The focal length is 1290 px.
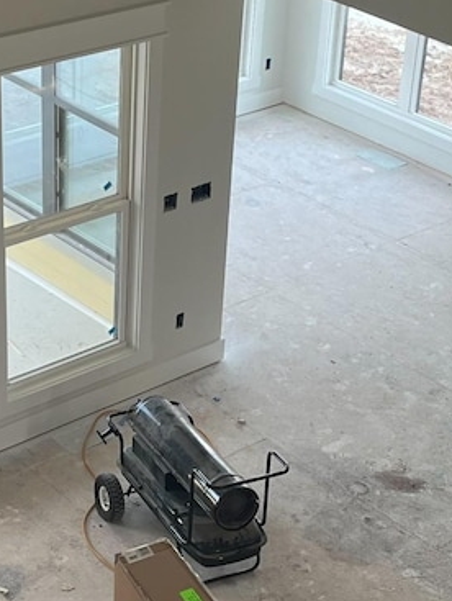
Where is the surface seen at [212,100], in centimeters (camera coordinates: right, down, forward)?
(-7, -102, 666)

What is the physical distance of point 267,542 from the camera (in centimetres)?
605

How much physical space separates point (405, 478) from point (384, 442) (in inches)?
12.6

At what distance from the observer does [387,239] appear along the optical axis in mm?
9112

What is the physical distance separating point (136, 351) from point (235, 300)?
136cm

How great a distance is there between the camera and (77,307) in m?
6.71

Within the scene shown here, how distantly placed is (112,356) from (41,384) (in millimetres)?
454

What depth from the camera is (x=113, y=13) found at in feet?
19.6

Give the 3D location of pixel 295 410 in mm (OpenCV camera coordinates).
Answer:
(380, 601, 7064)

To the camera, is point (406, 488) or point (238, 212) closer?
point (406, 488)

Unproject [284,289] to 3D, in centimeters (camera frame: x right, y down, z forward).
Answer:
(37, -7, 835)

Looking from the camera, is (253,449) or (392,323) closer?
(253,449)

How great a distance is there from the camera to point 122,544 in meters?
5.94

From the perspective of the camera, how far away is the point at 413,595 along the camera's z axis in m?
5.79

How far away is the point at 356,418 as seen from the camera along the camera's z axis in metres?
7.03

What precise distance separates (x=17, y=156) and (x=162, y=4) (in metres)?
1.00

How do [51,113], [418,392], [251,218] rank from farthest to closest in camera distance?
1. [251,218]
2. [418,392]
3. [51,113]

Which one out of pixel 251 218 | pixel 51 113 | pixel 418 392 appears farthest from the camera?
pixel 251 218

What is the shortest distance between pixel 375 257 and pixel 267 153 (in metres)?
1.87

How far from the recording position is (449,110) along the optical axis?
10.2 m

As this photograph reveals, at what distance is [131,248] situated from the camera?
668cm

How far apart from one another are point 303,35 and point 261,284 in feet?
10.7
